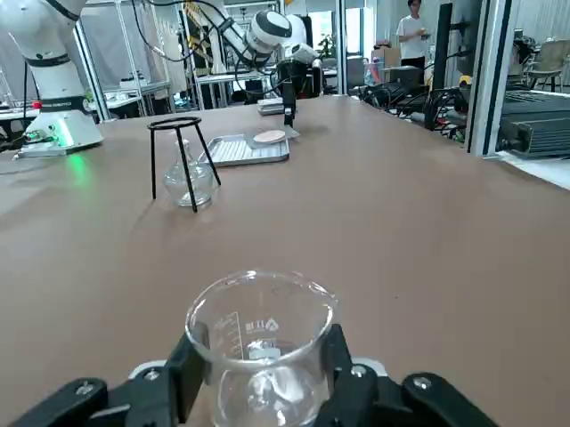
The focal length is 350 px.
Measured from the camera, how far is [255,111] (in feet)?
4.760

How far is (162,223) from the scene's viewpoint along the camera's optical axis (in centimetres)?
48.8

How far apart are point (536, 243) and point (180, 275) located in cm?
37.8

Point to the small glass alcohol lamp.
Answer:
(188,184)

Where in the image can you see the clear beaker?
(260, 342)

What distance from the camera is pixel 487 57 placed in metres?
0.563

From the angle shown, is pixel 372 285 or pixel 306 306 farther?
pixel 372 285

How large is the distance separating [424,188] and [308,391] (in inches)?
17.33

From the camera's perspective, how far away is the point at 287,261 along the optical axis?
0.371 metres

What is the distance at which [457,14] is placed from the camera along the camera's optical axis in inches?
47.06

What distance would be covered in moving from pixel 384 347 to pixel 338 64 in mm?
1592

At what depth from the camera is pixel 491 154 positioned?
625mm

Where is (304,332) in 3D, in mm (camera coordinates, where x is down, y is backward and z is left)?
(60, -176, -9)

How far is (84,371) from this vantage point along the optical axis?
255mm

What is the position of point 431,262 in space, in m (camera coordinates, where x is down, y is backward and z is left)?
(0.048, -0.345, -0.146)

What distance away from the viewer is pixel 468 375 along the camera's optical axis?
0.224 metres

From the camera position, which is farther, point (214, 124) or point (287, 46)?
point (214, 124)

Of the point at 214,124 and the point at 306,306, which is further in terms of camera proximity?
the point at 214,124

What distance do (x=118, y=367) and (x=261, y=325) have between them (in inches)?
5.75
